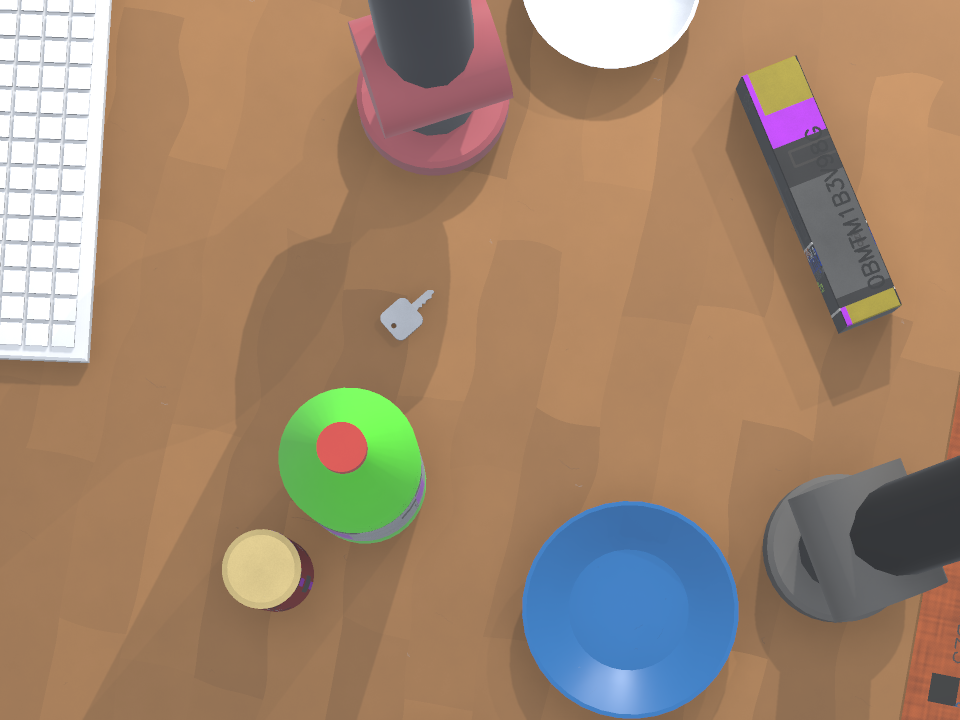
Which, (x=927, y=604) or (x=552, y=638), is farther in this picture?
(x=927, y=604)

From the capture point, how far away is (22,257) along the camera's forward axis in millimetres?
1742

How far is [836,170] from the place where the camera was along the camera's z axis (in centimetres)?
172.6

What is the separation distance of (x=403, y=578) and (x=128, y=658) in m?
0.20

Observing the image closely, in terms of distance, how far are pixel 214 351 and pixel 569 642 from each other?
13.09 inches

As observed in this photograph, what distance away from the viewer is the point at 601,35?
177.5cm

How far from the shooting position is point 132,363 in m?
1.75

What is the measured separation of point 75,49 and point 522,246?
358 mm

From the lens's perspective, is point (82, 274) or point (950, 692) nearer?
point (82, 274)

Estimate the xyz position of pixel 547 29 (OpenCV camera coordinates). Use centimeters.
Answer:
(4.9, -24.2, 175.8)

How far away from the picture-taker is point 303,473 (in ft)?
4.85

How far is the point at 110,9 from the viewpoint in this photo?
1775mm

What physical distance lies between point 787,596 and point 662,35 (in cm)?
41.8

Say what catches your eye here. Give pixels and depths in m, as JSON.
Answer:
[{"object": "box", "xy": [817, 194], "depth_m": 1.724}, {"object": "key", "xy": [404, 316], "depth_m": 1.750}]

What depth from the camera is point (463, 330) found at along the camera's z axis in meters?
1.75

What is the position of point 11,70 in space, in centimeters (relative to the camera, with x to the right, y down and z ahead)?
(-34.3, -21.2, 175.8)

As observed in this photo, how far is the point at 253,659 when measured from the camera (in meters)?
1.72
